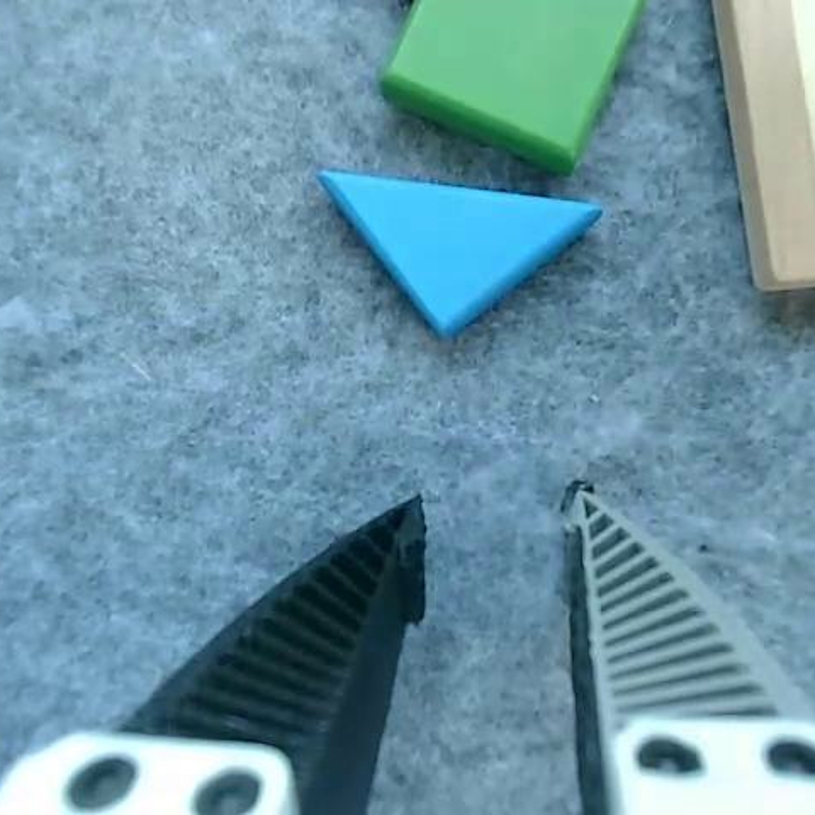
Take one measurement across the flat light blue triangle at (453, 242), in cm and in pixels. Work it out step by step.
Actual size ≈ 2.4 cm
Opposite edges: (442, 335), (460, 187)
Apparent size = √((460 - 442)² + (335 - 187)²) = 149 px
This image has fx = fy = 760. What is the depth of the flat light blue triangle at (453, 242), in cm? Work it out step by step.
Distance = focal length · actual size / apparent size = 760 · 2.4 / 149 = 12.2 cm
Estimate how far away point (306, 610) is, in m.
0.098
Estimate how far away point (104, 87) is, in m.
0.131
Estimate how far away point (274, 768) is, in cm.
7.1
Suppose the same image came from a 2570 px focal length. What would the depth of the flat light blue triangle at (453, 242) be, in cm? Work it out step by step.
Distance = focal length · actual size / apparent size = 2570 · 2.4 / 149 = 41.4 cm
